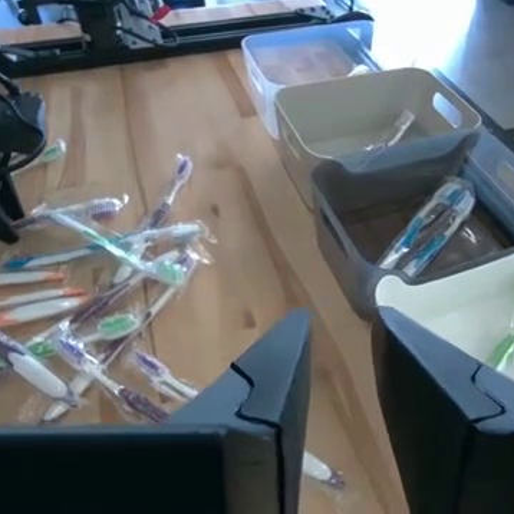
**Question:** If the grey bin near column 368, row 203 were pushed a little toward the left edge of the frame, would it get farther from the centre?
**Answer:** No

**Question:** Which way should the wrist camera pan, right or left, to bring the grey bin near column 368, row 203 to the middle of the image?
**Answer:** Right

